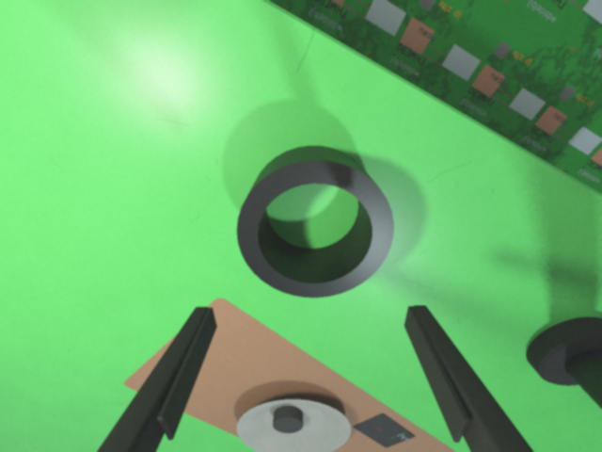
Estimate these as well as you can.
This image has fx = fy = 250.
Please estimate how far the card at x=384, y=430 lies from the plate at x=312, y=438. [inches] Roughly is fine. Number only.
=> 4
Please estimate how far the cap at x=288, y=419 lies from the spot at x=450, y=40. [inches] Roughly is fine. Number only.
=> 41
Please estimate how far the spot at x=307, y=218 lies from the spot at x=228, y=178. [inches] Roughly is fine. Number only.
=> 3
Please estimate how far the spot at x=434, y=430 lies from the spot at x=316, y=3. [inches] Roughly is fine. Number only.
=> 40
Please estimate how far the spot at x=413, y=115 lies from the spot at x=54, y=236. [inches] Roughly is fine. Number only.
=> 12
I need to know: is the plate at x=312, y=438 over 30 inches from the camera? True or false?
=> false
From this vantage point, how far off is the cap at x=288, y=419, in inches? Roughly is fine. Number only.
=> 13
What's the z-distance of the card at x=384, y=430 from the camera, in inches? Roughly is fine. Number only.
=> 15
